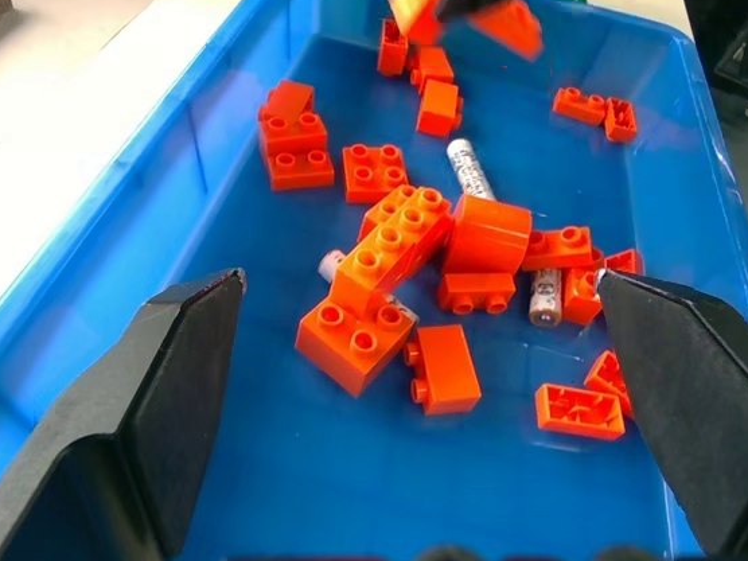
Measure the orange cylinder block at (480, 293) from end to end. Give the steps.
Physical span ≈ 3.0 cm
Edges: (439, 293), (513, 293)
Apparent span = 513 - 439 = 74 px
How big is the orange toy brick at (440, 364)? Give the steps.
Physical span ≈ 3.1 cm
Edges: (433, 327), (450, 412)
Apparent span = √((450 - 433)² + (412 - 327)²) = 87 px
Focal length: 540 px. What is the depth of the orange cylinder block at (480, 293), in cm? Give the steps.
Depth = focal length · physical span / apparent span = 540 · 3.0 / 74 = 21.9 cm
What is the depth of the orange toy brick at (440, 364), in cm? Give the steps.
Depth = focal length · physical span / apparent span = 540 · 3.1 / 87 = 19.2 cm
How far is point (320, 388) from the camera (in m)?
0.194
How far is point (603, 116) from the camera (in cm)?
31.6
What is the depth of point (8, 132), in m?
0.243
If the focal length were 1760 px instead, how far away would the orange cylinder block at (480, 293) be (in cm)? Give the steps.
Depth = focal length · physical span / apparent span = 1760 · 3.0 / 74 = 71.4 cm
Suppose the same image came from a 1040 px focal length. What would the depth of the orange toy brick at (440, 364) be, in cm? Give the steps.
Depth = focal length · physical span / apparent span = 1040 · 3.1 / 87 = 37.1 cm
